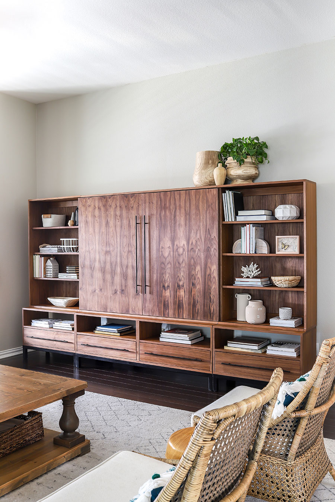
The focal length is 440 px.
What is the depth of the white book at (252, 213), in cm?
393.9
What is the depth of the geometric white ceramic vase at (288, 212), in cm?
380.1
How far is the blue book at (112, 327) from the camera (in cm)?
466.8
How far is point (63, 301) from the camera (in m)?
5.094
